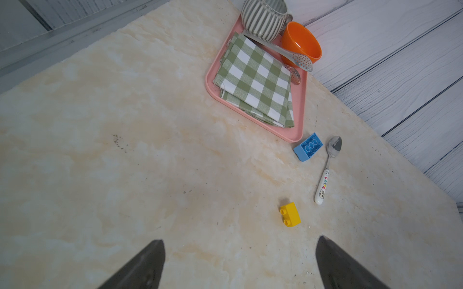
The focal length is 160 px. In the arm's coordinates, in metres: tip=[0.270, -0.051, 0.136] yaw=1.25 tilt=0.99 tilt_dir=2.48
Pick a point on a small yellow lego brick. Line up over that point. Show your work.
Small yellow lego brick: at (288, 211)
Spot straight below the gripper: (190, 239)
Offset right in the image ~ 0.148 m
Offset up in the image ~ 0.036 m
Image right, in the arm's axes = (cos(yaw), sin(yaw)) = (cos(1.25), sin(1.25)) = (0.315, 0.949)
Image up, in the arm's axes = (-sin(yaw), cos(yaw)) = (-0.949, 0.315)
Move = offset right * image right + offset up * image up = 0.148 * (0.315, 0.949) + 0.036 * (-0.949, 0.315) = (0.012, 0.152) m
Goal = tip + move = (0.270, -0.051) + (0.012, 0.152) = (0.282, 0.101) m
Distance to move = sqrt(0.012**2 + 0.152**2) = 0.152 m
Lined up before the move (within 0.02 m)? 0.152 >= 0.02, so no
